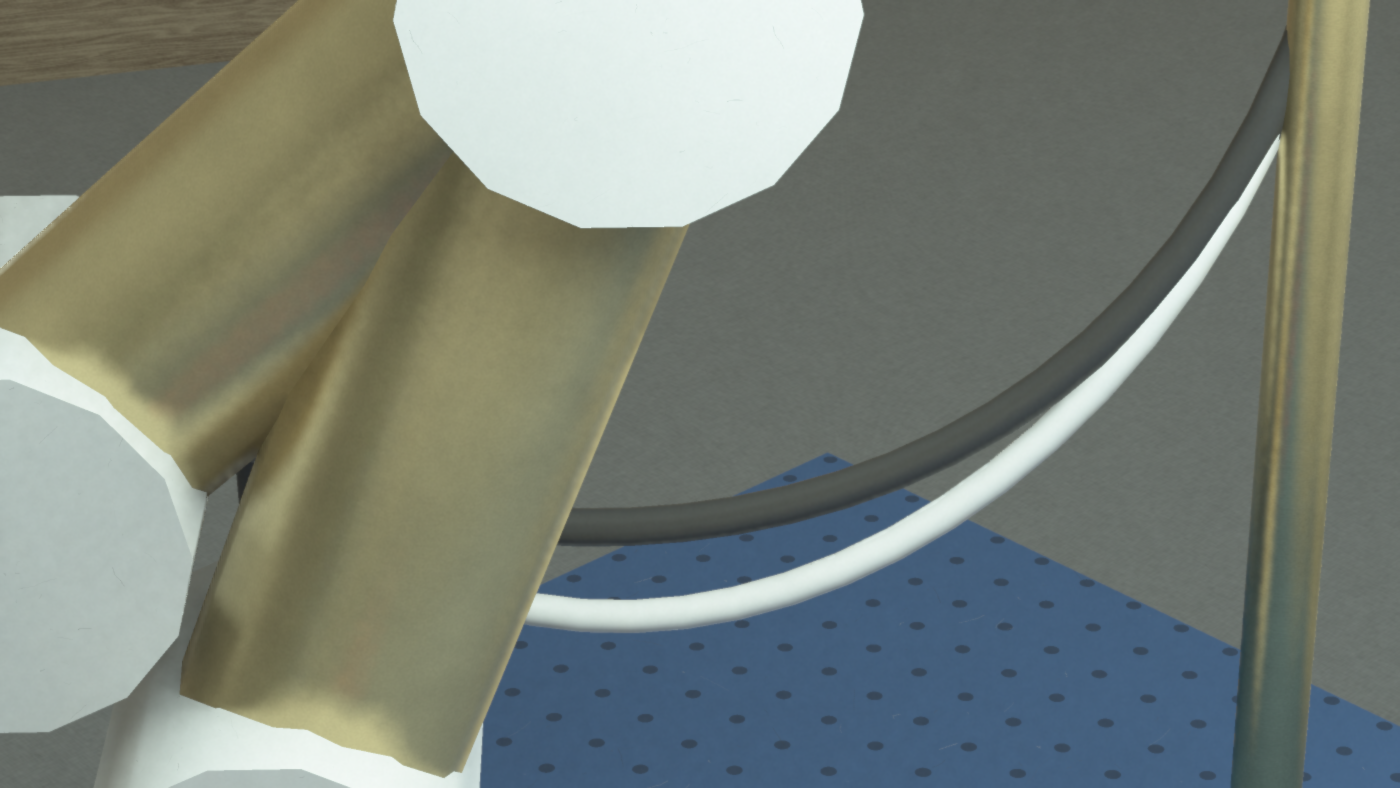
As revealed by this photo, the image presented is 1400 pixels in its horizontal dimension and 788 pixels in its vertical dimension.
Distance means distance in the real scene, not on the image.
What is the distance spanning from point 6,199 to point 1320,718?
24.07 inches

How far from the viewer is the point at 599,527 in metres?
1.064

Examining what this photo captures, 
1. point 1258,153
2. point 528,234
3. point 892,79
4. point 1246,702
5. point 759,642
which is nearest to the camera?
point 528,234

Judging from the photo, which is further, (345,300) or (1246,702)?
(1246,702)

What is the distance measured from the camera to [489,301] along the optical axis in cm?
79.9

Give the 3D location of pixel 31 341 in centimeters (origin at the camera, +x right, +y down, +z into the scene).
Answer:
(-17.2, -1.4, 84.1)

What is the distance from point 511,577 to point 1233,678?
55.3 centimetres

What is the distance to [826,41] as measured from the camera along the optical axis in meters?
0.752

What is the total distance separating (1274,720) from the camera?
1.046m

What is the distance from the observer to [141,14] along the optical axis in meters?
3.884

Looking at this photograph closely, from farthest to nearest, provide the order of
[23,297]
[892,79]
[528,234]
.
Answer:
[892,79] → [23,297] → [528,234]

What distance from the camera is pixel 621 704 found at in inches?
51.81

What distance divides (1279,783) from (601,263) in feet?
1.211

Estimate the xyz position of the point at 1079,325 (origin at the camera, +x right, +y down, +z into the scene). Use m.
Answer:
(0.379, -0.068, 3.260)

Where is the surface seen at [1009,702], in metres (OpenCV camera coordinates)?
(0.125, 0.124, 1.314)

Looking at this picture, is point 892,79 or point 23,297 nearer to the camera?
point 23,297

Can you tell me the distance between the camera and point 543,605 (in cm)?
108.4

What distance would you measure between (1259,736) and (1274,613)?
0.152ft

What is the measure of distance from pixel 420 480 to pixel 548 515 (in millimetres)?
40

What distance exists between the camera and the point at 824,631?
136.4 cm

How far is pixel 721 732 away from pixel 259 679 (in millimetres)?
463

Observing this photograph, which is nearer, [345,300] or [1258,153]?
[345,300]

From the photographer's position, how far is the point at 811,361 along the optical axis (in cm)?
319.6
